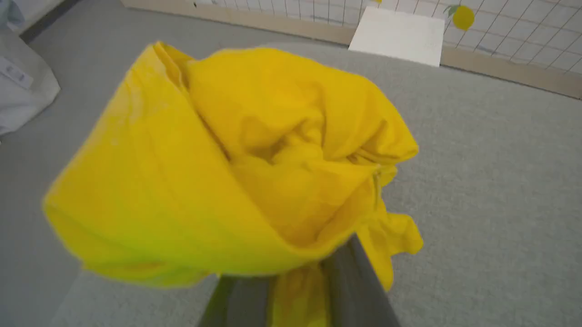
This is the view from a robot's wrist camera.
In this photo, of the spot at (389,191) and the white flat board at (395,34), the more distant one is the white flat board at (395,34).
In this photo, of the spot at (431,48) and the spot at (82,291), the more distant one is the spot at (431,48).
In this photo, of the spot at (445,139) and the spot at (498,29), the more distant one is the spot at (498,29).
As the crow flies, the spot at (389,191) to the white flat board at (395,34) is 572 millimeters.
The spot at (85,294) lies at roughly 169 millimeters from the camera.
The distance from the camera to the spot at (464,168) is 164 millimeters.
Taking depth into account, the spot at (498,29) and the spot at (431,48) are 216 millimeters apart.
